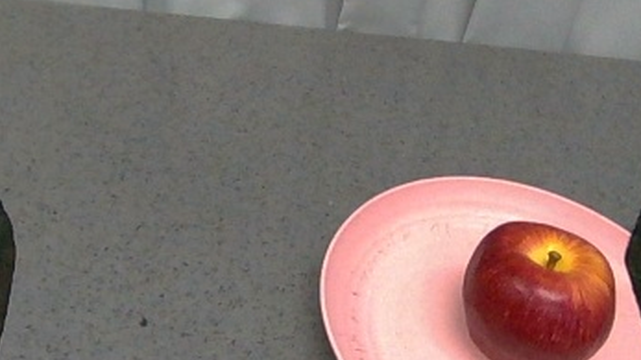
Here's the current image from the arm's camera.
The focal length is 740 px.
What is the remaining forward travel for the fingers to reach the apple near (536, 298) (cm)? 19.3cm more.
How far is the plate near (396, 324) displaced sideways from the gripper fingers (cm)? Estimate: 7.9cm right.
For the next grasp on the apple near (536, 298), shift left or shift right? The answer is right.
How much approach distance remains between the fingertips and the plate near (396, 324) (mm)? Still 230mm.
